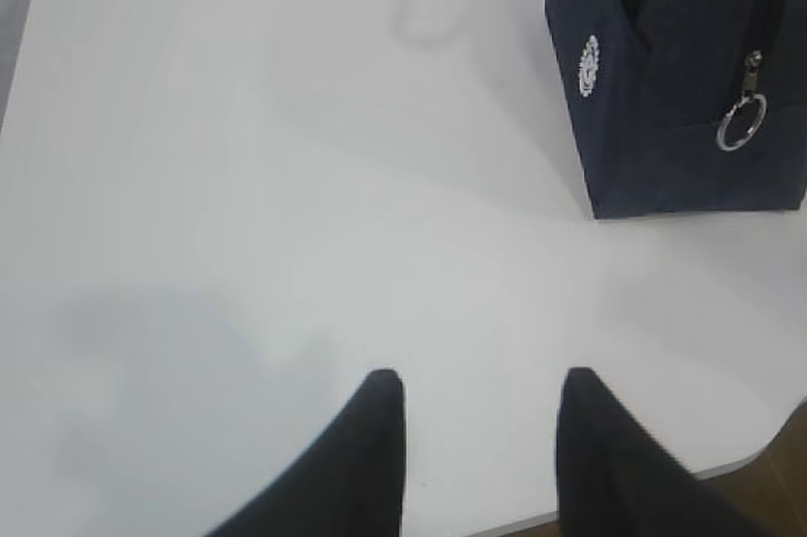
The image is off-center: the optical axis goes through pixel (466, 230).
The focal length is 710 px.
- Give the position of the round white logo in the camera frame (x right, y down, z forward), in inches.
= (2.8, -4.0, 16.0)
